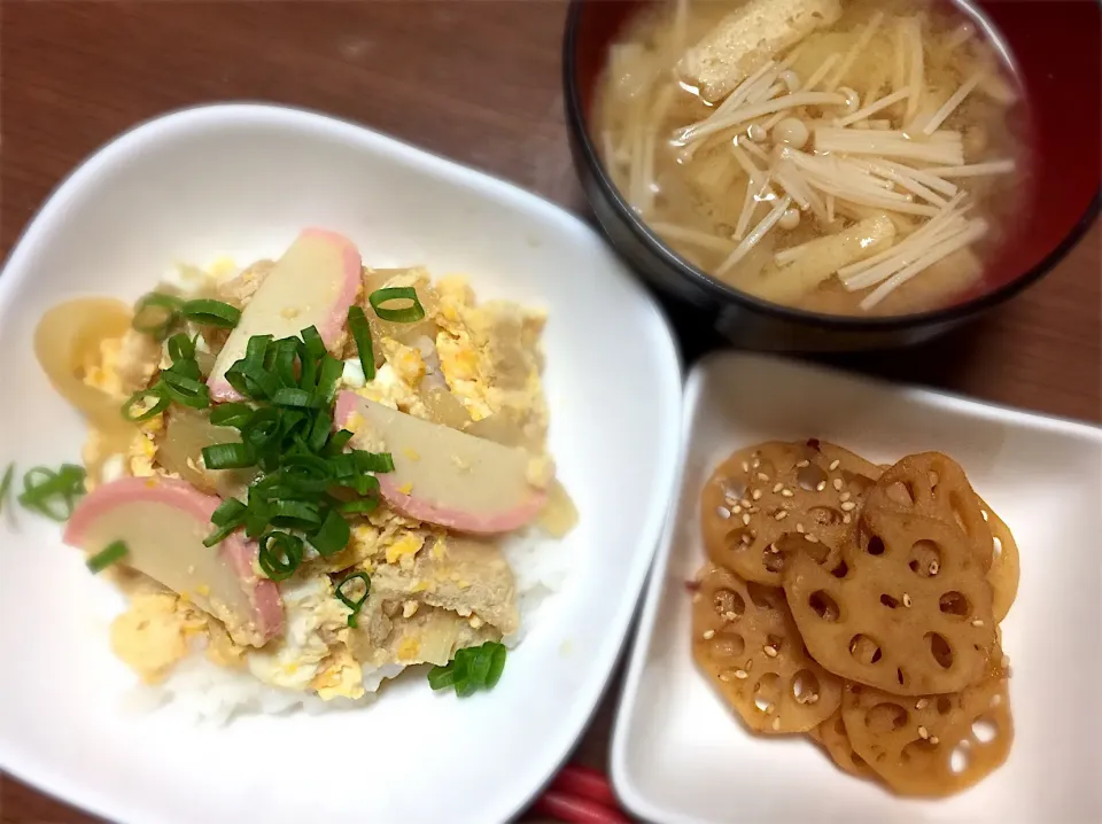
The estimated length of the green onion garnish seen at [471, 669] is 1.9 cm.
The simmered lotus root slice seen at [897, 606] measures 4.9 cm across.
